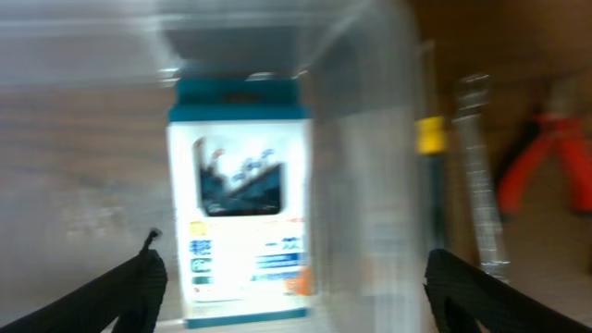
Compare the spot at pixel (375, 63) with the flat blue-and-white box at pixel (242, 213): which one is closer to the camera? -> The flat blue-and-white box at pixel (242, 213).
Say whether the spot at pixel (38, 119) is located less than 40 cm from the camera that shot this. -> Yes.
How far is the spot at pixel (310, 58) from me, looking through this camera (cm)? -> 19.1 cm.
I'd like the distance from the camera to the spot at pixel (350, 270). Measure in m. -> 0.215 m.
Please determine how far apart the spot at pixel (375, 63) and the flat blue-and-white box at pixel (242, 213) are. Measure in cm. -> 12.8 cm.
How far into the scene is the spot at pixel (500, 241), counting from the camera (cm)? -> 22.7 cm.
